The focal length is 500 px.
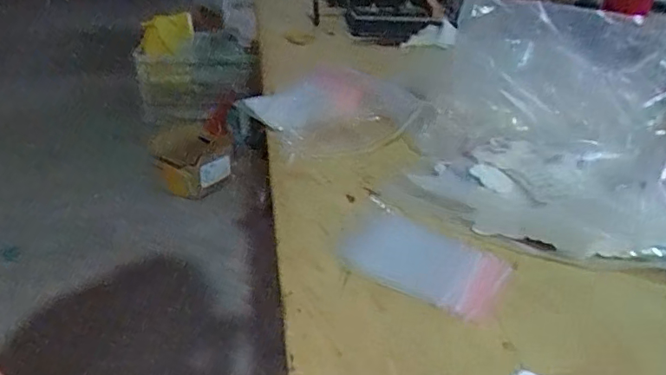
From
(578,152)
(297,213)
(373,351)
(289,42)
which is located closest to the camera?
(373,351)

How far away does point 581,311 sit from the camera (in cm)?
37.1

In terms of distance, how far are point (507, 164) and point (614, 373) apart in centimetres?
25.1

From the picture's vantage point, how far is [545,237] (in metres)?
0.44

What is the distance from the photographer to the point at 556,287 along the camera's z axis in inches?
15.26

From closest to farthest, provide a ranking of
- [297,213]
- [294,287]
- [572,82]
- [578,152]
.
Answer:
[294,287] < [297,213] < [578,152] < [572,82]

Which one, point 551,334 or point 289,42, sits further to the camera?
point 289,42

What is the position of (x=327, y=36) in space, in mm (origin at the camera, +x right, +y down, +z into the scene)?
(-12, -325, 1080)

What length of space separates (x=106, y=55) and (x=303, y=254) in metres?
0.45

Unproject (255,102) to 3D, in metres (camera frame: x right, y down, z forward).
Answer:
(-0.100, -0.108, 0.642)

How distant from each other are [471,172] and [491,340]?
20.6cm

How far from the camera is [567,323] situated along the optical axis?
0.36 m

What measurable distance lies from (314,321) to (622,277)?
25.3cm

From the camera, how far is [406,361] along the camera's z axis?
1.054 ft

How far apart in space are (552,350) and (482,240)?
119 mm

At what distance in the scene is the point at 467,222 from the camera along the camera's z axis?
448 mm

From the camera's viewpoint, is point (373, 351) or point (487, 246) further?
point (487, 246)

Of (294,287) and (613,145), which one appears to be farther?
(613,145)

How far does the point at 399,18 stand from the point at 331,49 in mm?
171

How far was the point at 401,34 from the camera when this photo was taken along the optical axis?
119.0 cm

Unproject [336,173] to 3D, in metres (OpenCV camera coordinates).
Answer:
(0.004, -0.015, 0.535)

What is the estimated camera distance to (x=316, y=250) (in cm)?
42.3

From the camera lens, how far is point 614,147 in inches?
20.62
